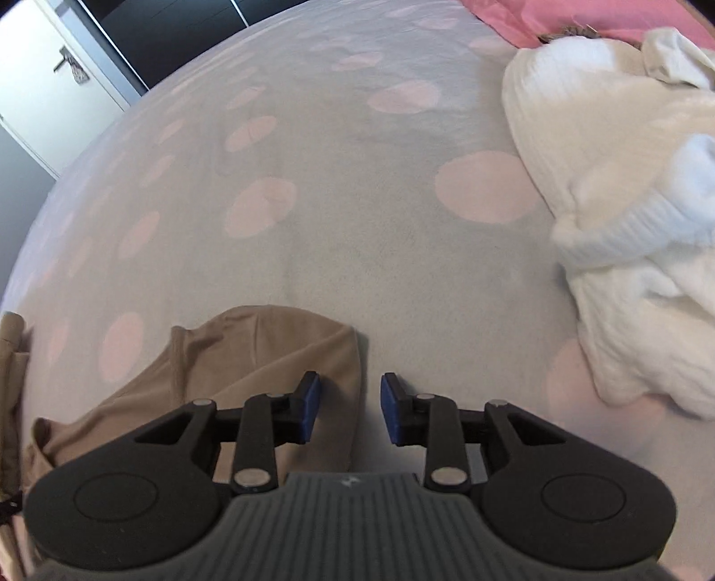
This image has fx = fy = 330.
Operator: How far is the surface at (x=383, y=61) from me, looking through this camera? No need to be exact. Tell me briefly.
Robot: The range from the camera to the surface at (x=383, y=61) is 0.36 metres.
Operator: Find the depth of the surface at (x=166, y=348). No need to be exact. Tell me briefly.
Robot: From the viewpoint of this photo, the surface at (x=166, y=348) is 0.23 metres away.
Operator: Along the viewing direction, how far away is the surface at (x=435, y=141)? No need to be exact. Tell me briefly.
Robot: The surface at (x=435, y=141) lies at roughly 0.25 metres from the camera.
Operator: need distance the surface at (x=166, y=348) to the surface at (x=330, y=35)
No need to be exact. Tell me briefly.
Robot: Measured point to point, the surface at (x=166, y=348) and the surface at (x=330, y=35) are 0.61 metres apart.
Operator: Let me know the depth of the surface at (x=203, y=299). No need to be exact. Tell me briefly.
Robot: In this image, the depth of the surface at (x=203, y=299) is roughly 0.25 metres.
